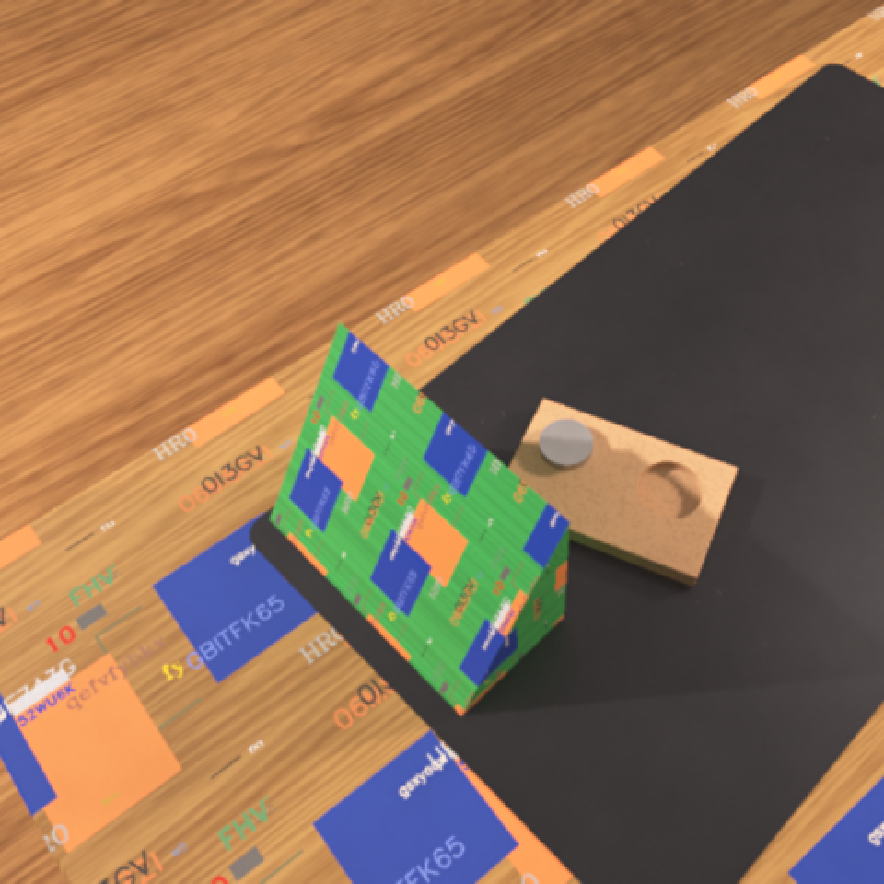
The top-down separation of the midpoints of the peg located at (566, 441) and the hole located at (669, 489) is 0.063m.
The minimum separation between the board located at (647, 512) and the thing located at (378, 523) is 0.018m.
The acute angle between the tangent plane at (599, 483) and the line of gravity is 90 degrees.
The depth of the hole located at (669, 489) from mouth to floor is 0.007m.
